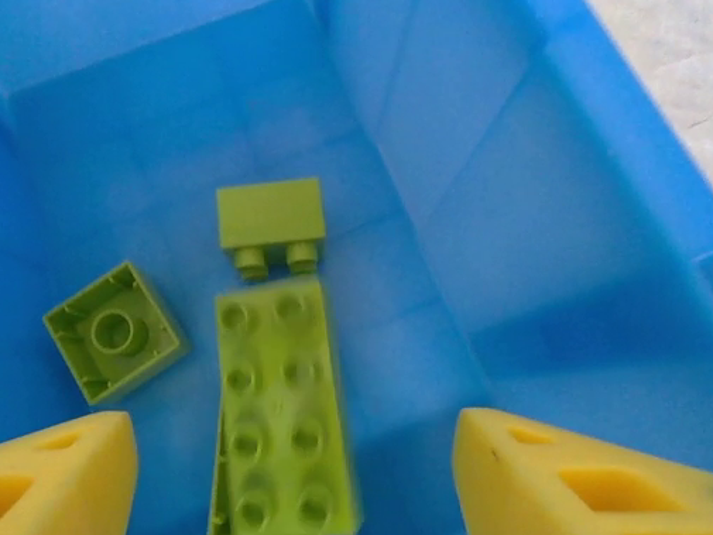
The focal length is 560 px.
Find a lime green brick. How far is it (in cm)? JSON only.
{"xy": [292, 486], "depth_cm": 14.1}
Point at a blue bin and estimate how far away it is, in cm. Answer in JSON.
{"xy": [72, 62], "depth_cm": 21.4}
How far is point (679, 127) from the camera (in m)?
0.211
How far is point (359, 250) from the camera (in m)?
0.194
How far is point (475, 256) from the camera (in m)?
0.152
